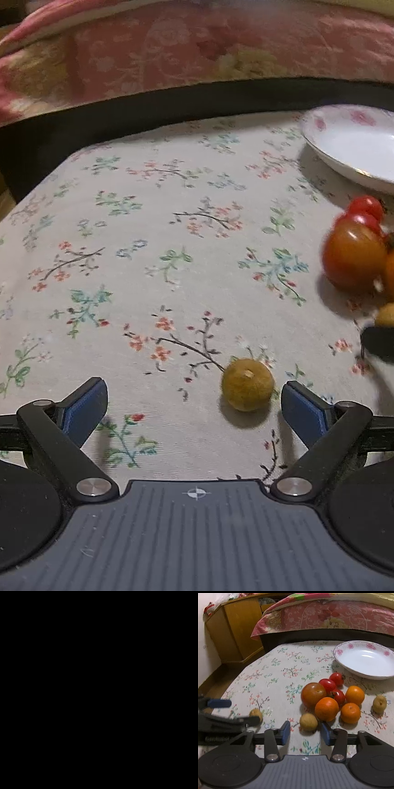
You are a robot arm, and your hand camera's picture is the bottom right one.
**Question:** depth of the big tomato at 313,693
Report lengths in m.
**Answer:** Approximately 0.163 m.

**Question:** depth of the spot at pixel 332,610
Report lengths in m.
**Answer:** Approximately 0.297 m.

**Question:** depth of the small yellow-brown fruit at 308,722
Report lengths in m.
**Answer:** Approximately 0.150 m.

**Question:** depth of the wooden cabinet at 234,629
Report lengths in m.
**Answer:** Approximately 0.639 m.

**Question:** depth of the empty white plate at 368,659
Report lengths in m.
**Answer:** Approximately 0.239 m.

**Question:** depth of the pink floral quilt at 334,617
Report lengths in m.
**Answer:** Approximately 0.307 m.

